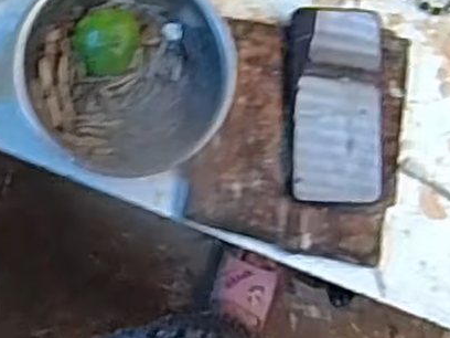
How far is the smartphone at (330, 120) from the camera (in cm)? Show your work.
Opposite edges: (336, 9), (335, 205)
Physical size across the line of sight ≈ 16.1 cm
Size in the image = √((336 - 335)² + (205 - 9)²) = 196 px
Focal length ≈ 810 px
Depth = focal length · physical size / size in the image = 810 · 16.1 / 196 = 66.5 cm
